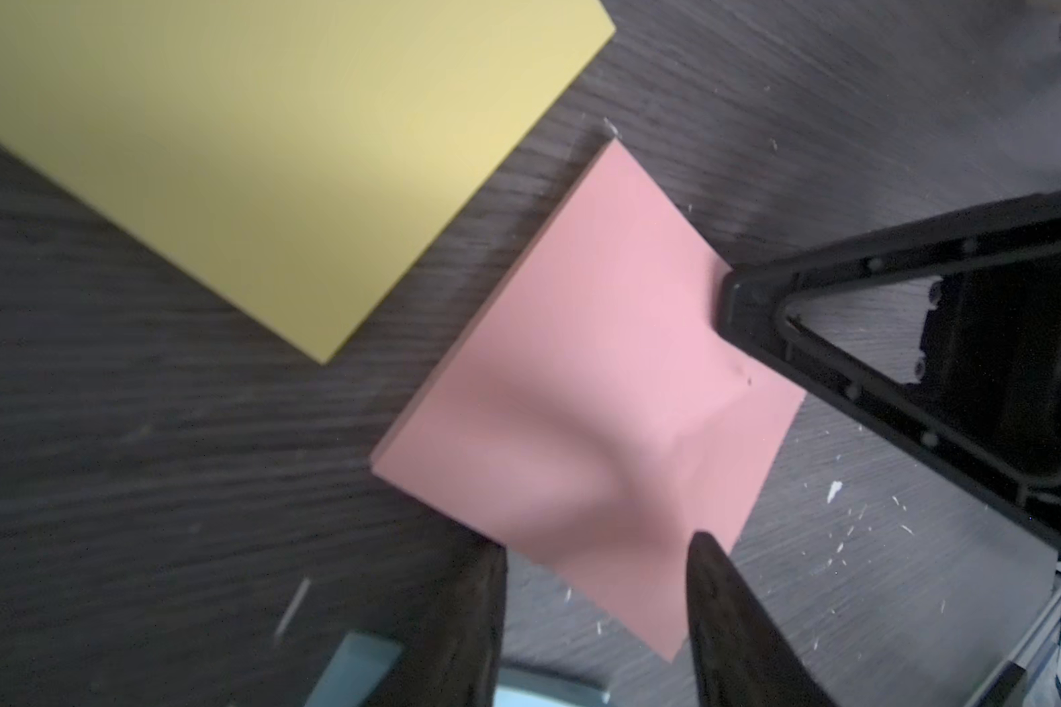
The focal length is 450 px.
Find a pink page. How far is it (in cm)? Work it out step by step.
Position in the image: (590, 432)
Edge pixels: (524, 554), (715, 254)
Span in pixels = √((715 − 524)² + (554 − 254)²) = 356 px
Real span ≈ 7.5 cm
Distance = focal length × real span / span in pixels = 450 × 7.5 / 356 = 9.5 cm
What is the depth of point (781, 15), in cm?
12.7
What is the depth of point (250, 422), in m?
0.070
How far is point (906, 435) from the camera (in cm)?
9.1
